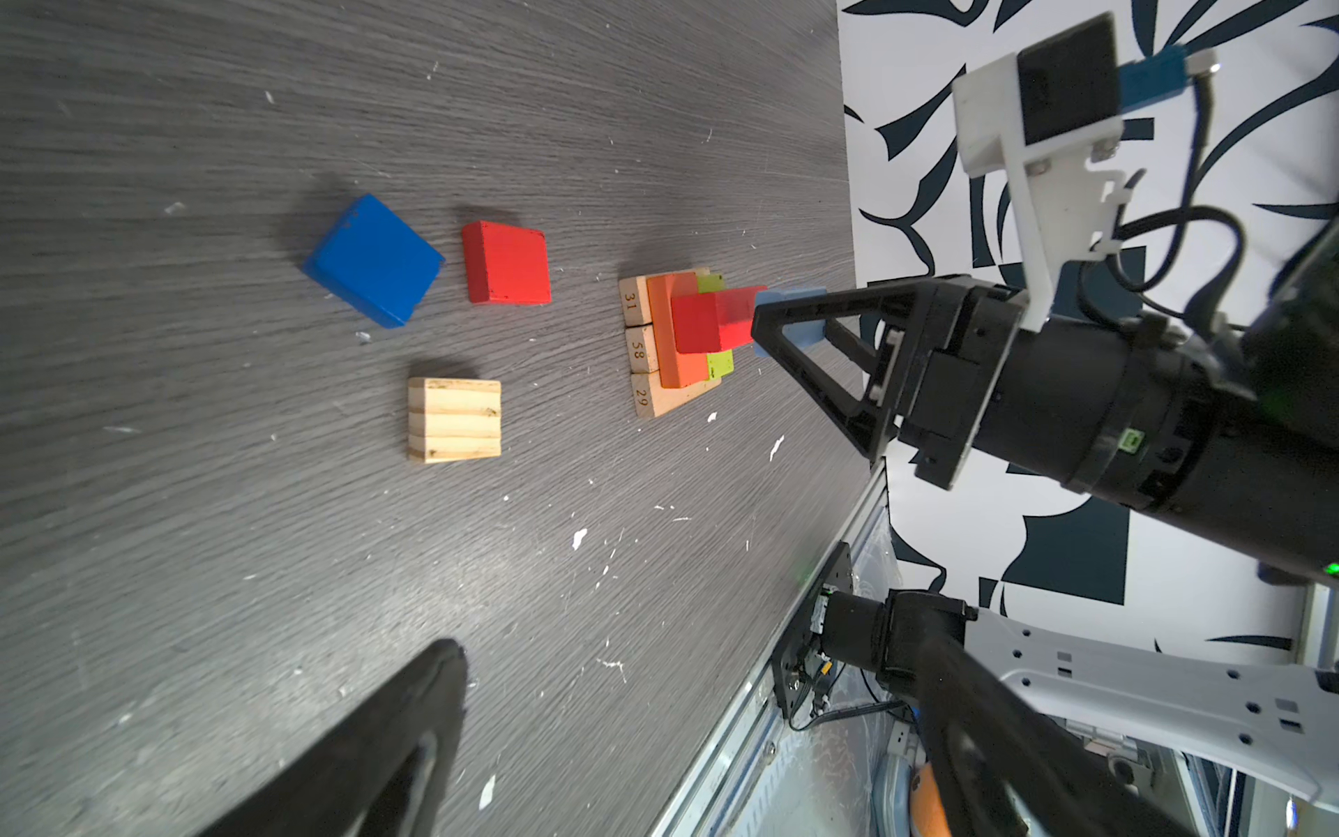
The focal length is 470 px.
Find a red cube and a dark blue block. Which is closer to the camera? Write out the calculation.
Red cube: pixel (504, 251), depth ≈ 19.1 cm
Dark blue block: pixel (374, 263), depth ≈ 15.3 cm
Comparison: 15.3 < 19.1
Closer: dark blue block
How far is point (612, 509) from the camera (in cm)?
26.1
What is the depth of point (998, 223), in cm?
57.3
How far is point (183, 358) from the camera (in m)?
0.13
